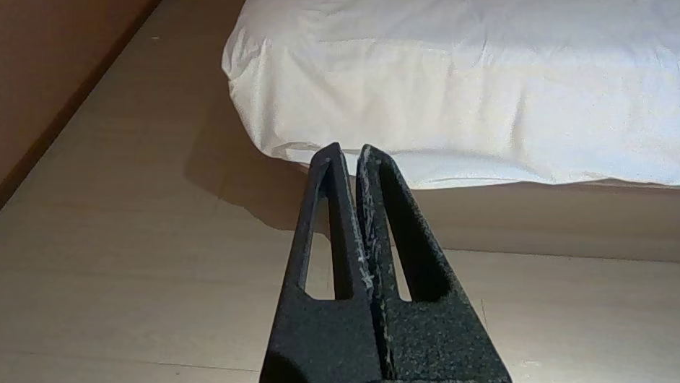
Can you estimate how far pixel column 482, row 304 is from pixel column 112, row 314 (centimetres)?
78.5 cm
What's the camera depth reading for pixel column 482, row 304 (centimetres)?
101.6 cm
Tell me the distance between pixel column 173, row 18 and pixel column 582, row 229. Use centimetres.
169.6 cm
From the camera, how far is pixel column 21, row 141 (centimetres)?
123.2 cm
